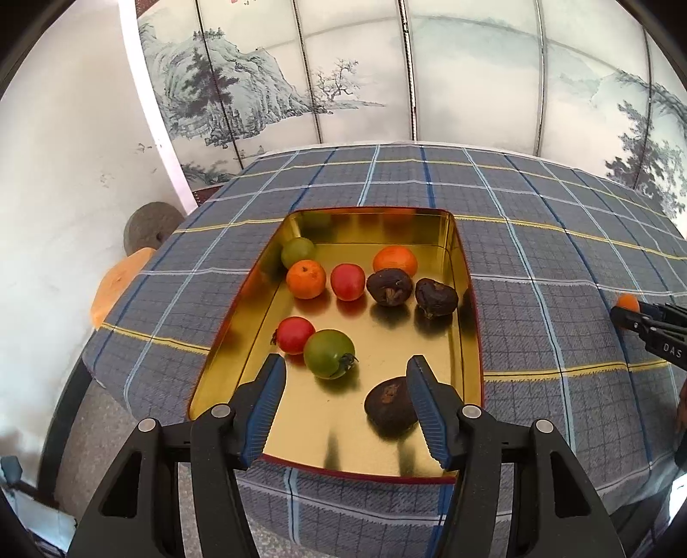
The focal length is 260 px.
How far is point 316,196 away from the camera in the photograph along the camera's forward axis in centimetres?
40.6

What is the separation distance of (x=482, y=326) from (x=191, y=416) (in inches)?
9.20

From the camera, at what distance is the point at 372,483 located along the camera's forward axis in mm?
137

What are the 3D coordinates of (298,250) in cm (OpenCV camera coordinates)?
(-4.6, -4.0, 26.0)

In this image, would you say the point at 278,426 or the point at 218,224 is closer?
the point at 278,426

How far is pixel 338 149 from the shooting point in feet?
1.912

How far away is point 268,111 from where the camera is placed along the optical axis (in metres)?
1.037

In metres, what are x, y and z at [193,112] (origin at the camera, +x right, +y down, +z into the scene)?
(-0.850, -0.994, 1.049)

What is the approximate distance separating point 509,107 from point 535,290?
862 mm

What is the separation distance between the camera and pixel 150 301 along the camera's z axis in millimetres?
292

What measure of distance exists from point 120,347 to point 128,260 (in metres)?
0.727

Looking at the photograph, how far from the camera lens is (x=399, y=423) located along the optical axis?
0.458ft

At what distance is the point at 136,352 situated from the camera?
0.234 meters

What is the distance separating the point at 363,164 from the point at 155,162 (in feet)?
5.105

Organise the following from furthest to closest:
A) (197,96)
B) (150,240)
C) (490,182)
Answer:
(150,240) > (197,96) > (490,182)

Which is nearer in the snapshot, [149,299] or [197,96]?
[149,299]

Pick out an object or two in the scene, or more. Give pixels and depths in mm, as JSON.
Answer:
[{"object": "painted folding screen", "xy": [386, 86], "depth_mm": 752}, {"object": "round stone disc", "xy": [148, 225], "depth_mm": 1215}]

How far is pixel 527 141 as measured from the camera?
2.278 feet
